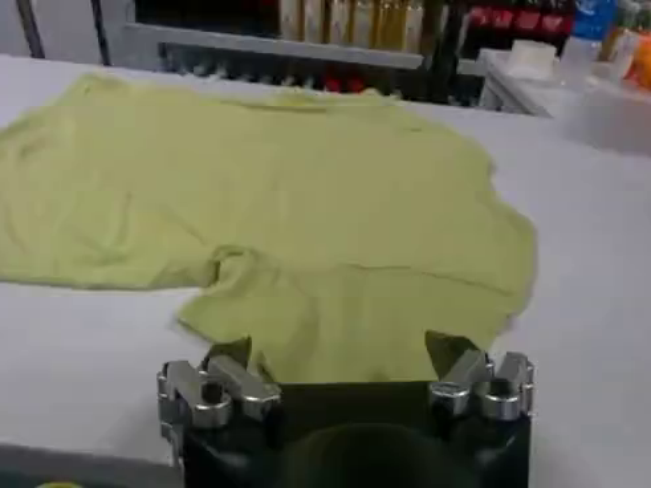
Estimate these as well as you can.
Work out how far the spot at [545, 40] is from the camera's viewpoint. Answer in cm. ~127.9 centimeters
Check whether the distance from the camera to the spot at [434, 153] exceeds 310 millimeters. yes
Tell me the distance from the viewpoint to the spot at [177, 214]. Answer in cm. ~35.6 centimeters
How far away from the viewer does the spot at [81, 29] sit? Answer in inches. ~72.7 inches
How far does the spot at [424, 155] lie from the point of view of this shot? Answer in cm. ~50.0 centimeters
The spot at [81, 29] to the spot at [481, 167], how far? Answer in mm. ~1981 millimeters
